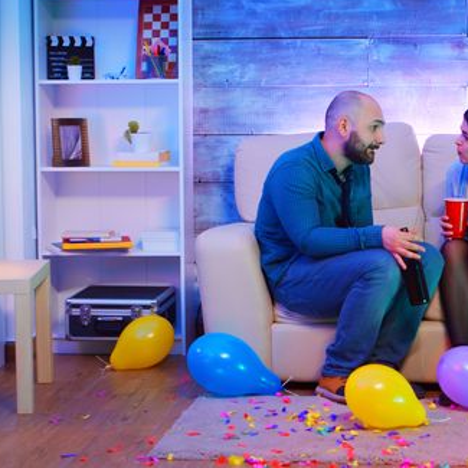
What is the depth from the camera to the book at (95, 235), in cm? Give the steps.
Edge pixels: (61, 236), (121, 235)
True span across the view ≈ 23.8 cm
Span in the image = sqrt((121 - 61)^2 + (236 - 235)^2) = 60 px
Focal length ≈ 1100 px
Distance = focal length * true span / span in the image = 1100 * 23.8 / 60 = 436.3 cm
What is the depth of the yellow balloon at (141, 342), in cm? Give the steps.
Edge pixels: (115, 342), (174, 342)
True span across the view ≈ 21.7 cm
Span in the image = 174 - 115 = 59 px
Distance = focal length * true span / span in the image = 1100 * 21.7 / 59 = 404.6 cm
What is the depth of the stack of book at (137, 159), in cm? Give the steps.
Edge pixels: (111, 161), (170, 157)
True span across the view ≈ 23.4 cm
Span in the image = sqrt((170 - 111)^2 + (161 - 157)^2) = 59 px
Distance = focal length * true span / span in the image = 1100 * 23.4 / 59 = 436.3 cm
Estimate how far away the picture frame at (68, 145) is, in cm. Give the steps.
Edge pixels: (70, 118), (70, 167)
True span across the view ≈ 19.6 cm
Span in the image = 167 - 118 = 49 px
Distance = focal length * true span / span in the image = 1100 * 19.6 / 49 = 440.0 cm
